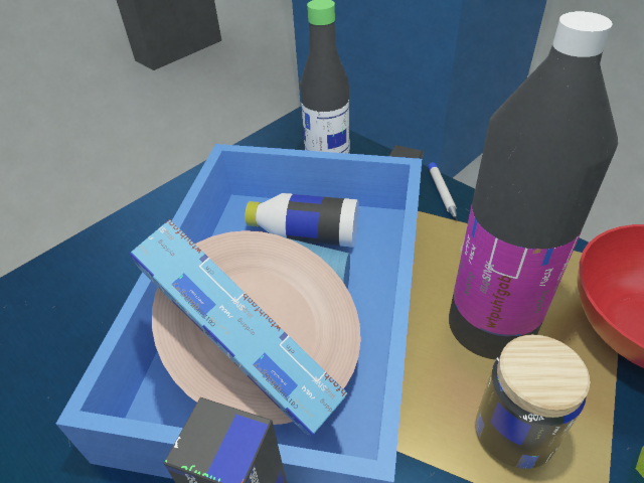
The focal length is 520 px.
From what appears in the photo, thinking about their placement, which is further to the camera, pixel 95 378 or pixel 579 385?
pixel 95 378

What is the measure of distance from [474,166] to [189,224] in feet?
5.02

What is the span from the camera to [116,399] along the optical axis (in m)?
0.46

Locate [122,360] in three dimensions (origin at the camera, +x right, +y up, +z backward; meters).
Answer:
(-0.178, -0.107, -0.465)

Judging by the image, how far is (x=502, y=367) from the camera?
38.8cm

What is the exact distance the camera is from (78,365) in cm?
52.6

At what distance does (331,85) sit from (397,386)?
0.36 metres

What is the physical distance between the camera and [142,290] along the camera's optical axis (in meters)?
0.49

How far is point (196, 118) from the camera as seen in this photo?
2237 millimetres

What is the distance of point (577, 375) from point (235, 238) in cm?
31.1

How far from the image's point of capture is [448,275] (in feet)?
1.93

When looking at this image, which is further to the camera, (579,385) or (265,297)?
(265,297)

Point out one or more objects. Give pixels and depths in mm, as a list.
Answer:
- jar [531, 400]: 368 mm
- bottle [324, 85]: 612 mm

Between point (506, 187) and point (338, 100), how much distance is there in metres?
0.30

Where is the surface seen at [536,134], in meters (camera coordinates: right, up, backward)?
(0.143, 0.071, -0.346)

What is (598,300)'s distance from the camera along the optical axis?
0.54 metres

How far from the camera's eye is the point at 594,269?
0.54 metres
